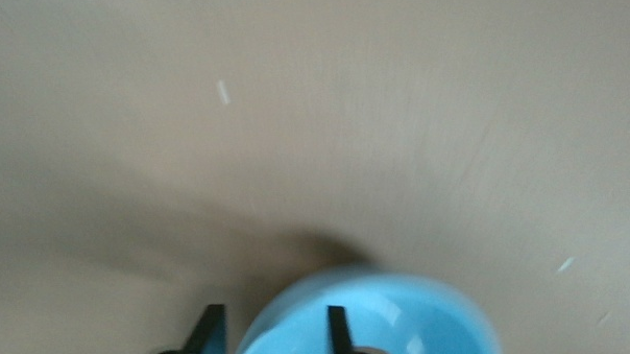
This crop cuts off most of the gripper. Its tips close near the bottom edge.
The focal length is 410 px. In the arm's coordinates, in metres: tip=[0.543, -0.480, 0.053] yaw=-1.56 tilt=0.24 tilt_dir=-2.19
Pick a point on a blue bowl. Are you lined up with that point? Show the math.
Blue bowl: at (432, 323)
Spot straight below the gripper: (261, 289)
Gap right in the picture ≈ 0.074 m
Gap up in the picture ≈ -0.005 m
Picture right, in the arm's axes = (cos(yaw), sin(yaw)) = (cos(-1.56), sin(-1.56)) = (0.011, -1.000)
Picture up, in the arm's axes = (-sin(yaw), cos(yaw)) = (1.000, 0.011)
Move = gap right × picture right + gap up × picture up = 0.074 × (0.011, -1.000) + (-0.005) × (1.000, 0.011) = (-0.004, -0.074) m
New position = tip + move = (0.543, -0.480) + (-0.004, -0.074) = (0.539, -0.554) m
Length of the move = √((-0.004)² + (-0.074)²) = 0.074 m
Lined up (within 0.02 m)? 0.074 ≥ 0.02, so no
